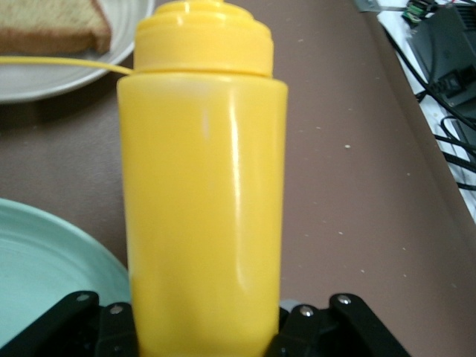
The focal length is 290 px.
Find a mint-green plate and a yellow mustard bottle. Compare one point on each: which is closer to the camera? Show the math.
Mint-green plate: pixel (50, 259), depth ≈ 14.6 cm
Yellow mustard bottle: pixel (202, 102), depth ≈ 7.1 cm
Comparison: 7.1 < 14.6
Closer: yellow mustard bottle
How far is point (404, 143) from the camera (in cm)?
31.7
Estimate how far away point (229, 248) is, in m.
0.078
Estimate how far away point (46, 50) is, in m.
0.168
